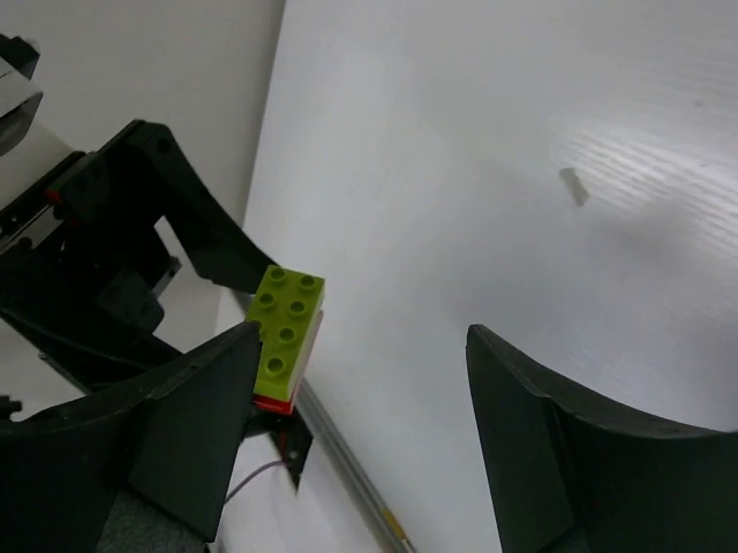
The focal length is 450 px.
(1) What forward advance puts the fingertips level with the lime green lego, in millimetres?
Solution: Approx. 56 mm
